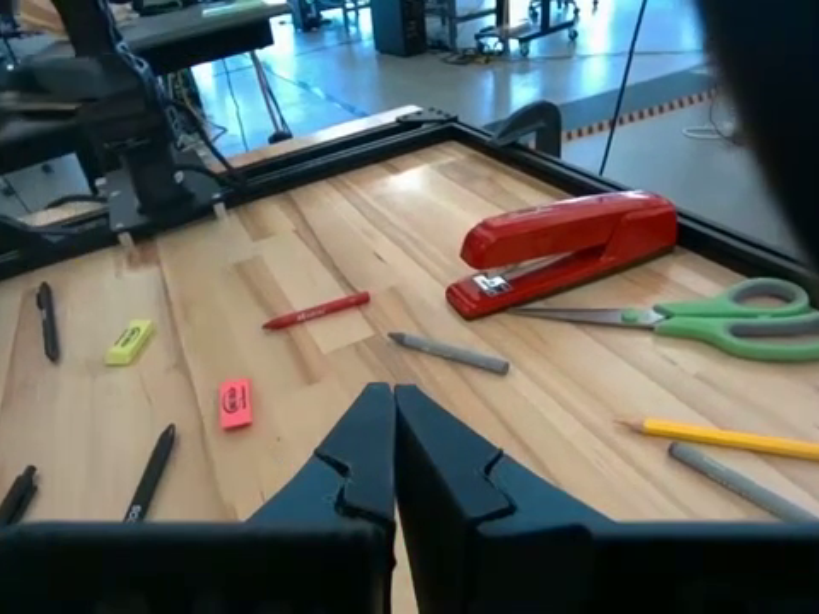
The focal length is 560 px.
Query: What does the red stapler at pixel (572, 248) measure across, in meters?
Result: roughly 0.06 meters
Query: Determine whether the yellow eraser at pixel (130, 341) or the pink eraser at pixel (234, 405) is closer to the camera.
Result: the pink eraser
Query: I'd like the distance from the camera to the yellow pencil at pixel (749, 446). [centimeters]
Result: roughly 28 centimeters
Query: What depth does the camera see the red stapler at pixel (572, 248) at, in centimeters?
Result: roughly 40 centimeters
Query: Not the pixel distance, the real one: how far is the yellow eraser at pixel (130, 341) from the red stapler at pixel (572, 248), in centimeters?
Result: roughly 35 centimeters
